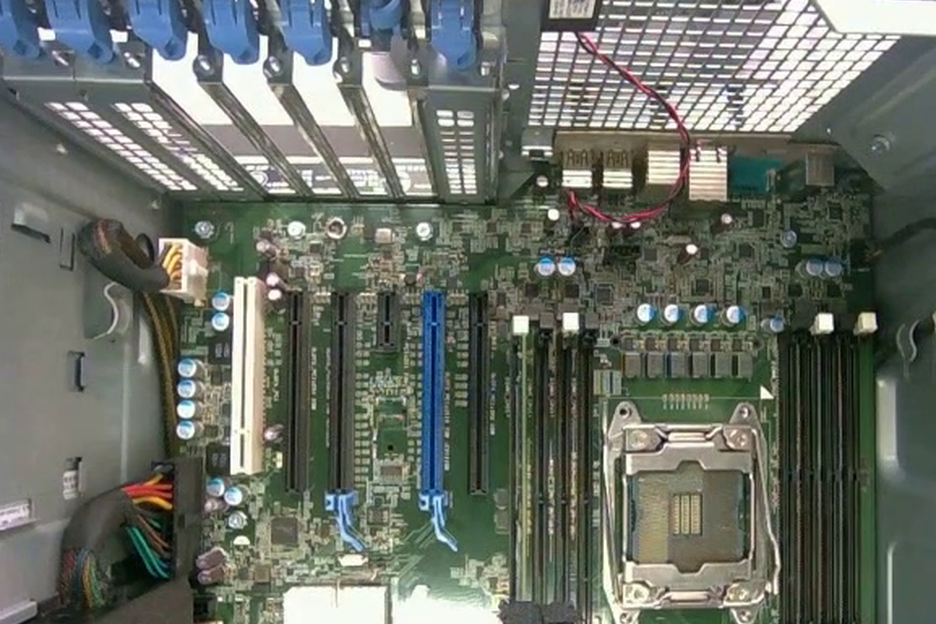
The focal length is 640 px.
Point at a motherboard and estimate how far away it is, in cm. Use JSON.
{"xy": [456, 410], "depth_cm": 29.2}
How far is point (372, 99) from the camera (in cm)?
19.9
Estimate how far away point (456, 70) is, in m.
0.186
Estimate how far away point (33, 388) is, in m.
0.208
